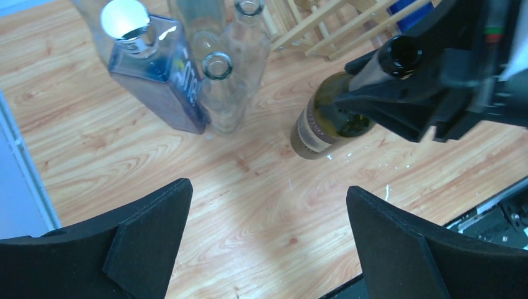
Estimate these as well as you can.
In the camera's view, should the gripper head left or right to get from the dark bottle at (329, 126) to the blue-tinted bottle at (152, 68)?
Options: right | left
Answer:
left
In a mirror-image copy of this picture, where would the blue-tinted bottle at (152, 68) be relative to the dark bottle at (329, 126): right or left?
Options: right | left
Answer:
right
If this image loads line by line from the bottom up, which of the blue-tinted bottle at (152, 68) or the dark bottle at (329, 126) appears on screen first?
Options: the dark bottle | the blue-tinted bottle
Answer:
the dark bottle
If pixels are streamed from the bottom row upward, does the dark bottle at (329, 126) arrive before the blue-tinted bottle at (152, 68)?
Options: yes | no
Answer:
yes
